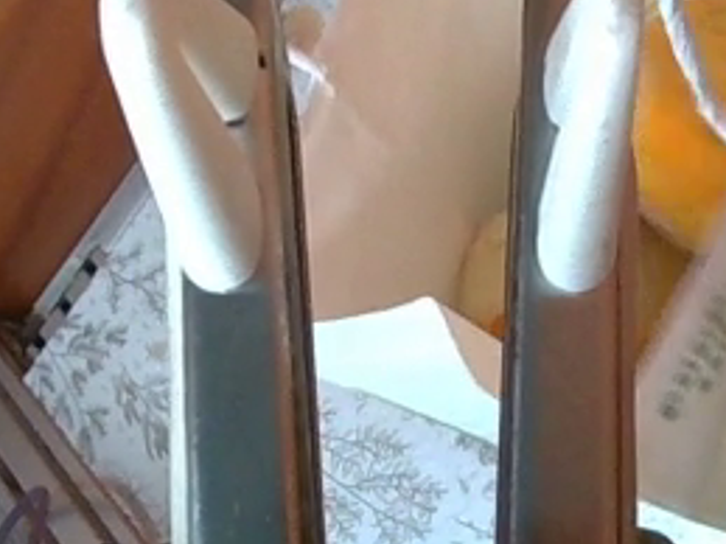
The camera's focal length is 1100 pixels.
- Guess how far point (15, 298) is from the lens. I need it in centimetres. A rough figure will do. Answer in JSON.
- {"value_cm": 76}
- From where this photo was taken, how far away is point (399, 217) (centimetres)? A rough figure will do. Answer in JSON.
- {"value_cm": 31}
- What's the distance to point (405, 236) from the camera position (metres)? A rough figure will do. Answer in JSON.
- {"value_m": 0.31}
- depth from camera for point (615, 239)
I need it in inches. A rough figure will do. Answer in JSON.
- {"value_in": 3}
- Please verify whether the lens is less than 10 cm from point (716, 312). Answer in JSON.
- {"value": false}
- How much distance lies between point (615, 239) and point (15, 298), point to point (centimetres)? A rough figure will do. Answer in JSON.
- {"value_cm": 72}
